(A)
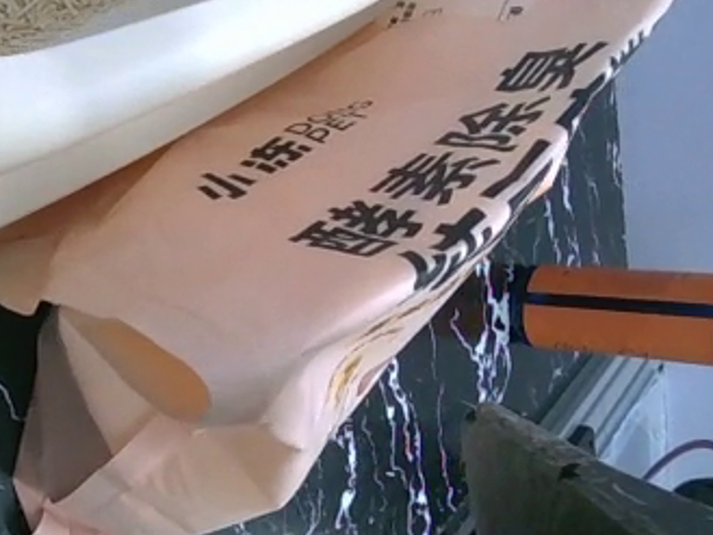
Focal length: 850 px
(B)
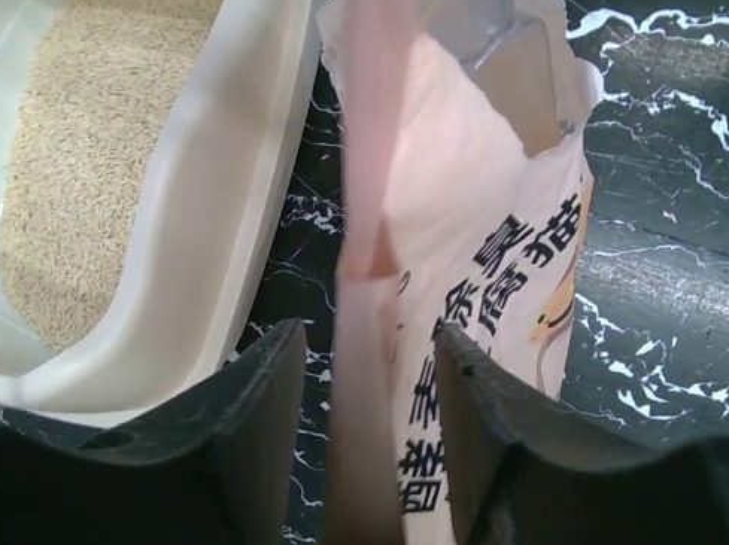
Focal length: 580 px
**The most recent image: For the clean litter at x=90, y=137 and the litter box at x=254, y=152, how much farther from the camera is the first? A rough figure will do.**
10 cm.

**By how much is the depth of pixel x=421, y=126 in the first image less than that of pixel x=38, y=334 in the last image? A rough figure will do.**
22 cm.

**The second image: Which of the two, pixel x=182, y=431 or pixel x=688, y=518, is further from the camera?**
Pixel x=182, y=431.

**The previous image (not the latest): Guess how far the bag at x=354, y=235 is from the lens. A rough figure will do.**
18 cm.

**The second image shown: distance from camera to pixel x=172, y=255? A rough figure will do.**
29 cm.

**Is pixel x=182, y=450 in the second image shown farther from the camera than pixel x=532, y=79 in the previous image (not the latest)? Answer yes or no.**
No.

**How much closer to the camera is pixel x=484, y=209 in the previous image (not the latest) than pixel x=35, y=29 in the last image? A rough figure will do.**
28 cm.

